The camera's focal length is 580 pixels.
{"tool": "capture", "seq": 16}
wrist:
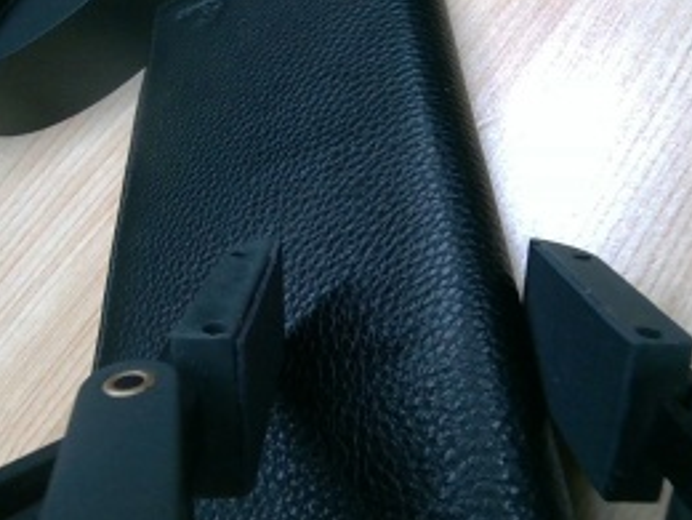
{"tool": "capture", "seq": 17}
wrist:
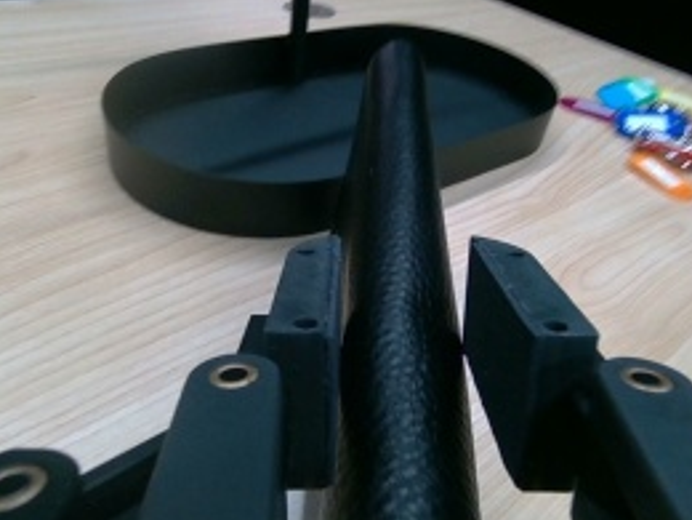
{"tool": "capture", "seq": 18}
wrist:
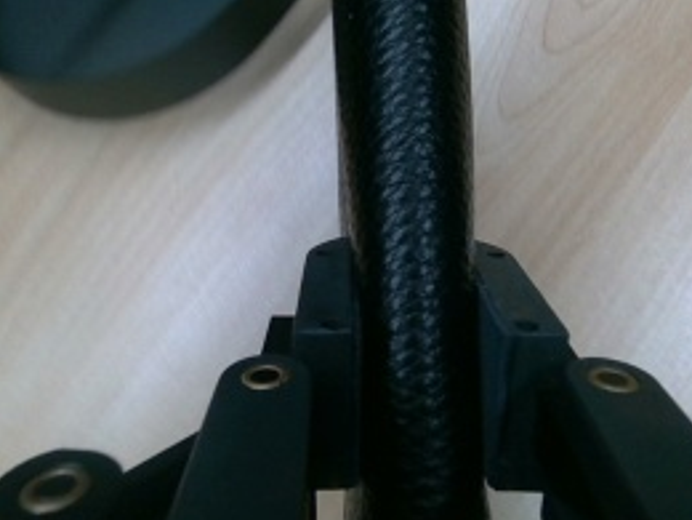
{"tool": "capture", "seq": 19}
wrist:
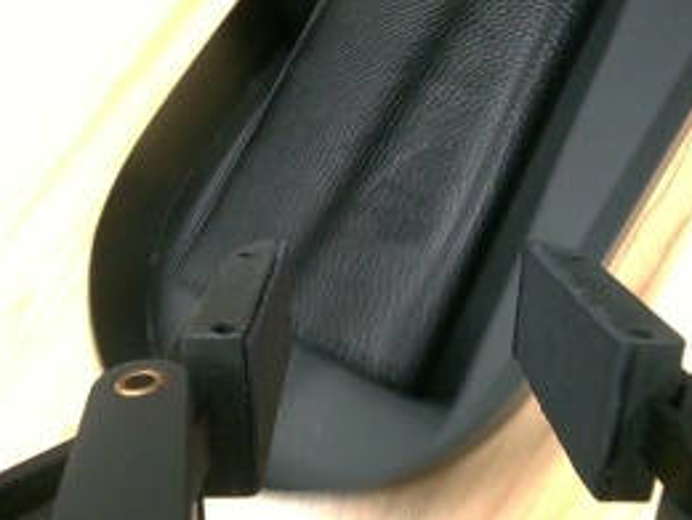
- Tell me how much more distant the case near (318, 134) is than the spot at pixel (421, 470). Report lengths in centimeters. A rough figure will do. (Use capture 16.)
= 5
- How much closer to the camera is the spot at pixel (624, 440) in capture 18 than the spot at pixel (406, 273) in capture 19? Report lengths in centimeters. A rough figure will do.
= 11
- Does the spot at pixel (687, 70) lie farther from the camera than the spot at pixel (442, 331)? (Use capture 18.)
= Yes
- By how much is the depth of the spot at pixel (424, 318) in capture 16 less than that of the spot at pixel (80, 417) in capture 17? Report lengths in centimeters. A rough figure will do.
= 9
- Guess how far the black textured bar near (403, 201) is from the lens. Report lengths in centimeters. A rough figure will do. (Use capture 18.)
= 9
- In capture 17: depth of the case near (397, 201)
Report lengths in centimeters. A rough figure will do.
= 15
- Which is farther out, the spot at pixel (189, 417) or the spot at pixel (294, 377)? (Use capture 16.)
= spot at pixel (294, 377)
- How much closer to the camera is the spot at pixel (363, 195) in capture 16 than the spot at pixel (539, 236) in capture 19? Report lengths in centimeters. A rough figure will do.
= 6
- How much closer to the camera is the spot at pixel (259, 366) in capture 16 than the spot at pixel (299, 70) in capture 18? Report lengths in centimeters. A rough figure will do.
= 14
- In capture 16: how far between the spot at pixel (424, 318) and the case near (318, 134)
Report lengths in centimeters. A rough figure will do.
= 6
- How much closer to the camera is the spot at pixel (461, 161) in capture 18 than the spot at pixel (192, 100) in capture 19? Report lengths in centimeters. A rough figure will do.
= 12
